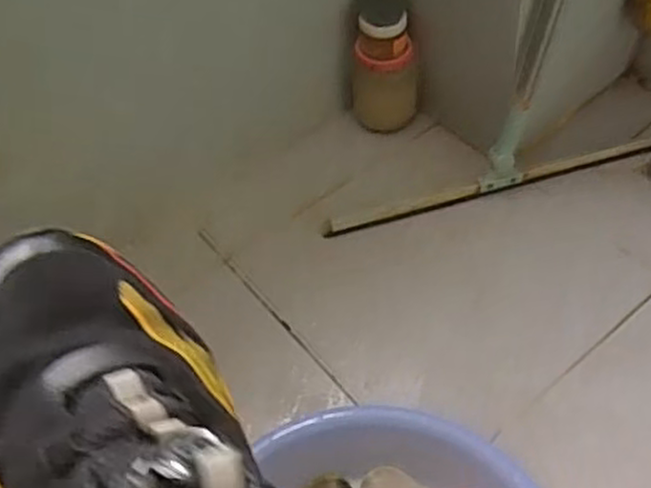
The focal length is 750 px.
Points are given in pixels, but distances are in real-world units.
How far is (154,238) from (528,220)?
485 mm

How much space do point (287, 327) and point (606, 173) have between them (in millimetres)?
496

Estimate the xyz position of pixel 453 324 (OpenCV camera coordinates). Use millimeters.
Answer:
(155, 97, 895)

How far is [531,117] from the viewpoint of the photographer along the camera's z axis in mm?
952

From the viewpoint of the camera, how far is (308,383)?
871mm

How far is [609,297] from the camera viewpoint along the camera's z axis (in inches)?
35.28

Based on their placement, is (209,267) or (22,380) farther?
(209,267)

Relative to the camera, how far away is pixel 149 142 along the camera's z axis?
921mm

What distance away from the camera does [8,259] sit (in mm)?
293

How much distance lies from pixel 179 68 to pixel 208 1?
86mm

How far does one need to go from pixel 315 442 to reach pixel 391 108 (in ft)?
1.821

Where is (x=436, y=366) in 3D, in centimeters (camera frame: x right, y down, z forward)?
(12.9, 14.2, 86.5)

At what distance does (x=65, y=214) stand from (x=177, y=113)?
18.1 centimetres

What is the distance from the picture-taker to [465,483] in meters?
0.679

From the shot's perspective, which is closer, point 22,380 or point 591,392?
point 22,380

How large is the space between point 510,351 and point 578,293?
0.119 metres

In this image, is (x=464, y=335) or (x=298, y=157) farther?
(x=298, y=157)

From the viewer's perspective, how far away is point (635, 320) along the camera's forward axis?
87.6 centimetres

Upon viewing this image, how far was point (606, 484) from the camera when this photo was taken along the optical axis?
0.763 m

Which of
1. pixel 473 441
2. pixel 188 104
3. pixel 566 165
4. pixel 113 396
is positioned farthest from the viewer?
pixel 566 165

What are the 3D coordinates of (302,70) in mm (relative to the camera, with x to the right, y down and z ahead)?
(-31, -237, 1020)

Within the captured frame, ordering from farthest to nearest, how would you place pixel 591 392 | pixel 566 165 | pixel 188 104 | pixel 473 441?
pixel 566 165
pixel 188 104
pixel 591 392
pixel 473 441

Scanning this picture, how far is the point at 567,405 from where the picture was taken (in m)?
0.824
